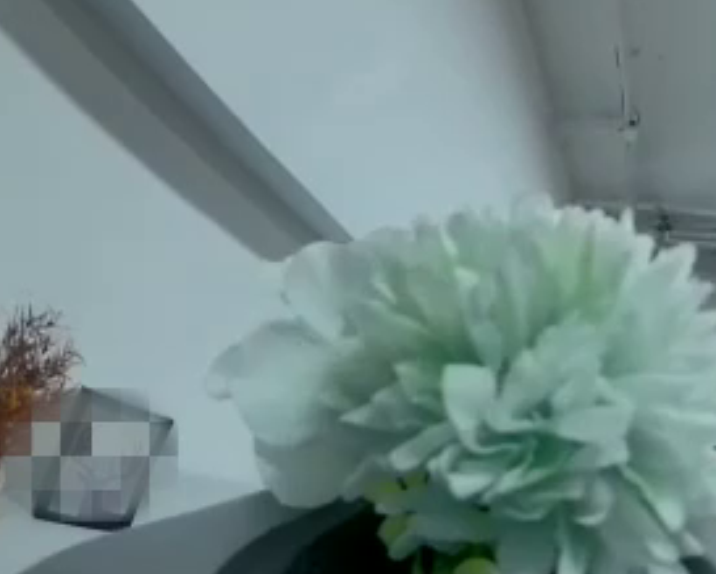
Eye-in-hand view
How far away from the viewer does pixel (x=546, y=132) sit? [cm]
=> 202.7 centimeters.
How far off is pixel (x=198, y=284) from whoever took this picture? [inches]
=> 36.9 inches.
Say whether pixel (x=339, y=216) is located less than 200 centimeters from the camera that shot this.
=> Yep.
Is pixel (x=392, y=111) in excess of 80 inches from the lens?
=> Nope.
